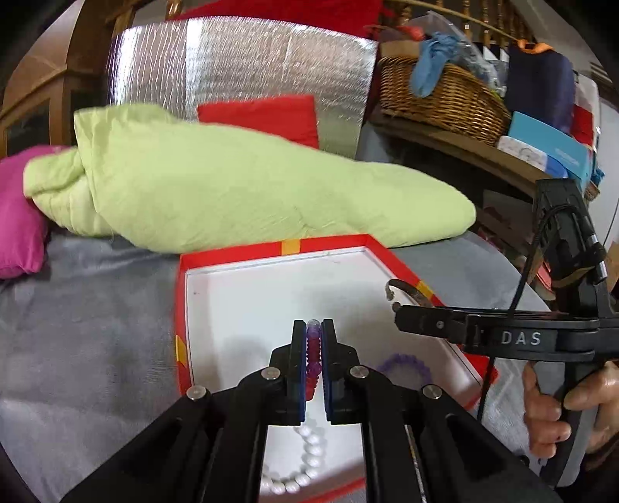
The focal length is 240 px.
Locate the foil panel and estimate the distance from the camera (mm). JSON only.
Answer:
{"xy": [240, 77], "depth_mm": 604}

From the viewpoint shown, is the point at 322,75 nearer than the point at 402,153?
Yes

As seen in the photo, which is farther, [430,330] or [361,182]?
[361,182]

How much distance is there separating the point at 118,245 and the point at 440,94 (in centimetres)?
82.7

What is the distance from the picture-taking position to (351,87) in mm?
708

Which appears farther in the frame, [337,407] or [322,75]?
[322,75]

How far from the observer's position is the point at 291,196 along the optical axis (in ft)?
0.983

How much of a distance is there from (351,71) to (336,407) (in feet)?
3.255

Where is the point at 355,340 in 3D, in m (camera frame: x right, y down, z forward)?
(0.045, 0.073, 0.220)

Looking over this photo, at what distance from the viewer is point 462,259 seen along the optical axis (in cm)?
39.8

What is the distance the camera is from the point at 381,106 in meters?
0.676

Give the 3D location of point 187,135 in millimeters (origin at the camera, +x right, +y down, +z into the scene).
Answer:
(-161, -172, 250)

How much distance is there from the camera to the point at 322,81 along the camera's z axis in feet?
2.243

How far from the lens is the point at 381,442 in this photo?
0.045 m

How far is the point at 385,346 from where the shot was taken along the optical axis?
0.218 metres

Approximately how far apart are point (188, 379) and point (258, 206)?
0.211m

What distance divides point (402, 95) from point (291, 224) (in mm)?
624

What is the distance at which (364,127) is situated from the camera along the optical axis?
88.5 cm
